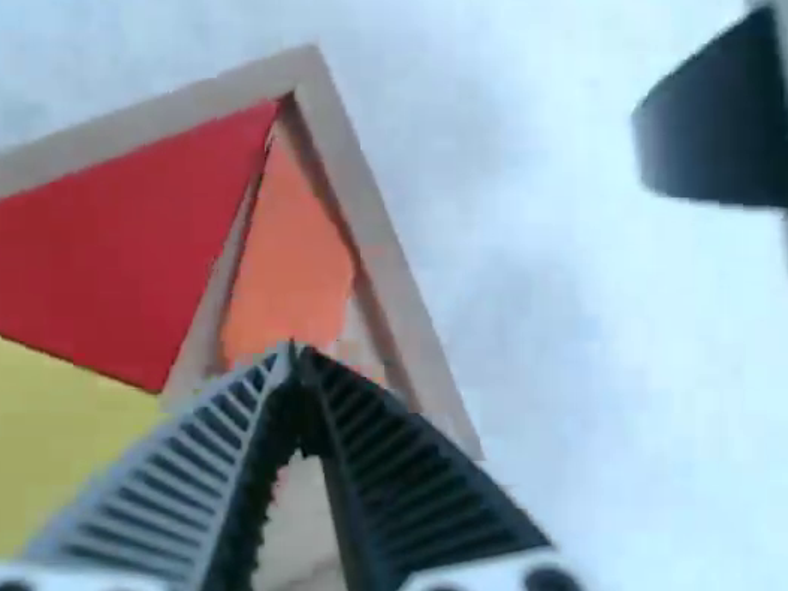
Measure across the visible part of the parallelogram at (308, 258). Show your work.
Real size ~ 2.5 cm
Opposite edges: (245, 242), (356, 271)
Size in pixels = sqrt((356 - 245)**2 + (271 - 242)**2) = 115 px
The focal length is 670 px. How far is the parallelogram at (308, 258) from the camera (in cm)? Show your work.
Distance from the camera = focal length * real size / size in pixels = 670 * 2.5 / 115 = 14.6 cm
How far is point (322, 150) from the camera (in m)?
0.147
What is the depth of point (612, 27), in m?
0.171
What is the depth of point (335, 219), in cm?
14.8
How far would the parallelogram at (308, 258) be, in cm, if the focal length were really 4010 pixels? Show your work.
Distance from the camera = focal length * real size / size in pixels = 4010 * 2.5 / 115 = 87.2 cm
